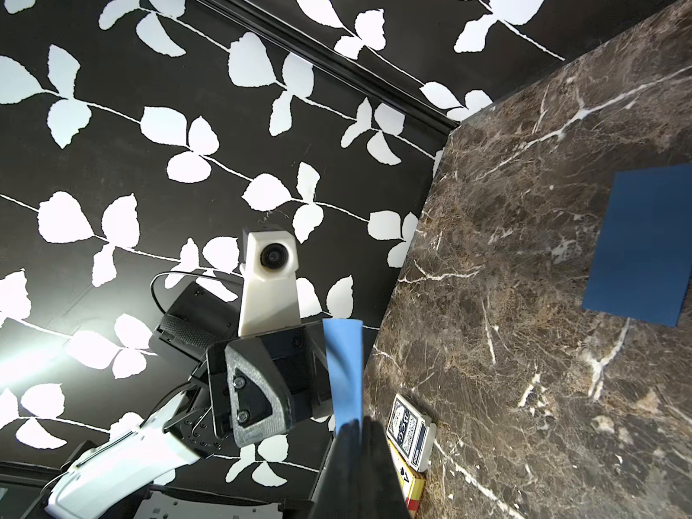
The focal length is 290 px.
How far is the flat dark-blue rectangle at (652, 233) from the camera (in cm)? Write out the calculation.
Real size ≈ 12.0 cm
Edges: (630, 317), (670, 166)
Apparent size = sqrt((670 - 630)^2 + (317 - 166)^2) = 156 px
Depth = focal length * real size / apparent size = 290 * 12.0 / 156 = 22.3 cm
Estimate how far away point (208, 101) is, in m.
0.619
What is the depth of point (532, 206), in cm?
37.5
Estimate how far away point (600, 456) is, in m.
0.228
